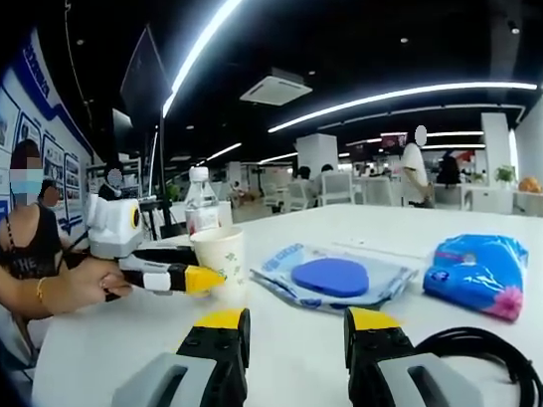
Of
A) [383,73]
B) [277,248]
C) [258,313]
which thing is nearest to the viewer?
[258,313]

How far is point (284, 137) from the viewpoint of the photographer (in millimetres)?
5303

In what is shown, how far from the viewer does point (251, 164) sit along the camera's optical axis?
17.291ft

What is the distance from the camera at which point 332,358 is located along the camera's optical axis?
0.133 meters

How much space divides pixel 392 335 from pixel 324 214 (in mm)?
816

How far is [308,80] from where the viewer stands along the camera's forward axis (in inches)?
124.89

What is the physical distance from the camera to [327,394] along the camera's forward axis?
97 mm

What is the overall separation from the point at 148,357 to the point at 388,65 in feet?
12.340

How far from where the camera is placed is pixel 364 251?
1.258 ft

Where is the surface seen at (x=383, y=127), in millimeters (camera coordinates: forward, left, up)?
(4289, -2596, 1844)

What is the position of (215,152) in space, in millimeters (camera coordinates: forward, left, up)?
(5231, 1458, 1311)

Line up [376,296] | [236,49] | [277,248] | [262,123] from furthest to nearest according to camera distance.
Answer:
[262,123]
[236,49]
[277,248]
[376,296]

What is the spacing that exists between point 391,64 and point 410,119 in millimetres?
2041

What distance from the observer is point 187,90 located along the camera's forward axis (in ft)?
10.351

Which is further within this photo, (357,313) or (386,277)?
(386,277)

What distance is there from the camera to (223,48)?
2.225 meters

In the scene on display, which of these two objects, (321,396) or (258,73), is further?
(258,73)

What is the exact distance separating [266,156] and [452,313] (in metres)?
5.319

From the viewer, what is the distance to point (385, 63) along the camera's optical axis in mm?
2375

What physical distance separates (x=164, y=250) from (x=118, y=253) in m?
0.087

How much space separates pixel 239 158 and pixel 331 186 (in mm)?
2968

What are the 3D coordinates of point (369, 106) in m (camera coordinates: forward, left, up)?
(3.882, -2.052, 2.129)
